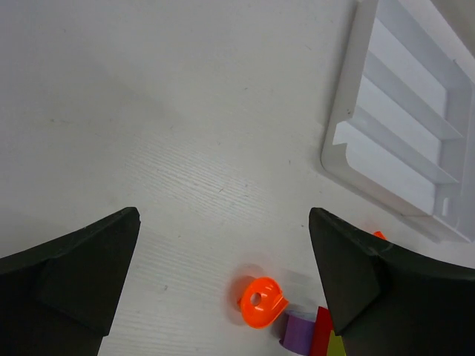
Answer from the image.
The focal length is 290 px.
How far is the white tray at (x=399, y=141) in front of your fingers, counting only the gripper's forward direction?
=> 20.5 cm
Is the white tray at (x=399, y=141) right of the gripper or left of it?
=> right
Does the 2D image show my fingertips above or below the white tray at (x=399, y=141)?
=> below
